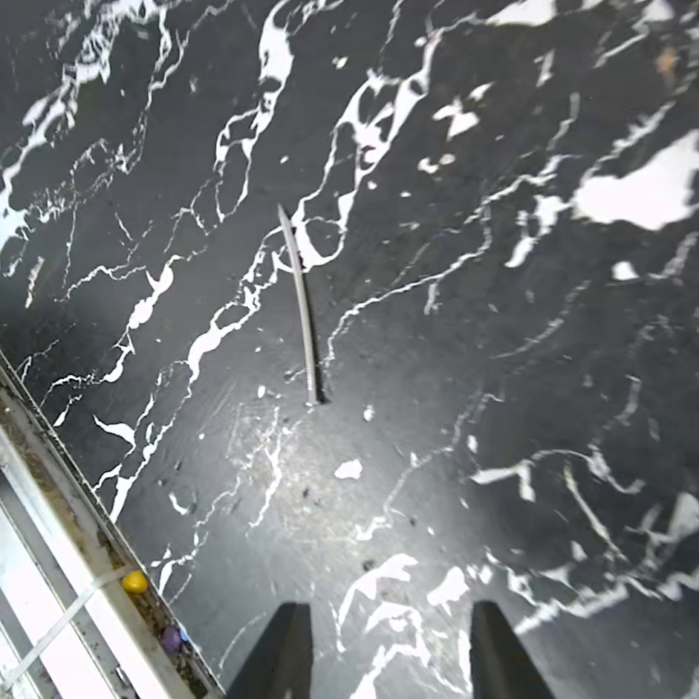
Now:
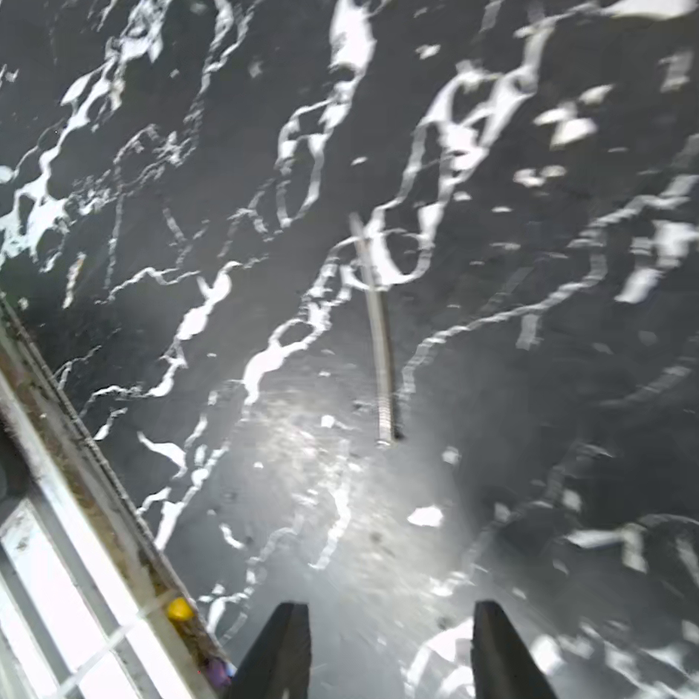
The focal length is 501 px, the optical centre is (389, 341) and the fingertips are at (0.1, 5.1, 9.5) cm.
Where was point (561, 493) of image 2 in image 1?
[465, 439]
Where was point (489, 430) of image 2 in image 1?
[401, 388]
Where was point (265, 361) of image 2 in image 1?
[206, 342]
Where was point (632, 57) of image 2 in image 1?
[509, 59]
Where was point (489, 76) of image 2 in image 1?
[391, 81]
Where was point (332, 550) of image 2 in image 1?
[266, 508]
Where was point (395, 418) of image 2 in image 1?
[320, 384]
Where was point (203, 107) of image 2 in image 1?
[148, 121]
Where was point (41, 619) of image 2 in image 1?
[5, 598]
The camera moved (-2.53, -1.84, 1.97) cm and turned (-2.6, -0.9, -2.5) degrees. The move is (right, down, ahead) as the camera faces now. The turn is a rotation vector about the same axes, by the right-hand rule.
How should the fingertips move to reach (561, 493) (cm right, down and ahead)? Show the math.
Match in image 1: (465, 439)
Lens distortion: small
With the camera's turn undone = (465, 439) rotated by (2.6, 0.9, 2.5) degrees = (469, 419)
Parallax in x = 469 - 561 = -92 px
Pixels from centre = 469 - 389 = 80 px
Depth = (focal length · move right - pixels from centre · move ahead) / parallax = (501 · (-2.53) - 80 · 1.97) / (-92) = (-1267.53 - 157.6) / (-92) = -1425.13 / (-92) = 15.5 cm
Right of the camera ≈ 5.3 cm
Down from the camera ≈ 4.4 cm
From the fingertips = (right, down, depth) - fingertips = (5.3, 4.4, 15.5) - (0.1, 5.1, 9.5) = (5.2, -0.7, 6.0) cm
Is that point where the fingertips would close? no
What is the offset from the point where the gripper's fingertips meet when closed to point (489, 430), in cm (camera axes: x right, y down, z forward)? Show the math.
Match in image 1: (401, 388)
Lens distortion: small
With the camera's turn undone = (401, 388) rotated by (2.6, 0.9, 2.5) degrees = (407, 366)
Parallax in x = 407 - 489 = -82 px
Pixels from centre = 407 - 389 = 18 px
Depth = (focal length · move right - pixels from centre · move ahead) / parallax = (501 · (-2.53) - 18 · 1.97) / (-82) = (-1267.53 - 35.46) / (-82) = -1302.99 / (-82) = 15.9 cm
Right of the camera = (x - centre x) · depth / focal length = (489 - 389) · 15.9 / 501 = 3.2 cm
Down from the camera = (y - centre y) · depth / focal length = (430 - 341) · 15.9 / 501 = 2.8 cm
From the fingertips = (right, down, depth) - fingertips = (3.2, 2.8, 15.9) - (0.1, 5.1, 9.5) = (3.1, -2.3, 6.4) cm
Is that point where the fingertips would close? no
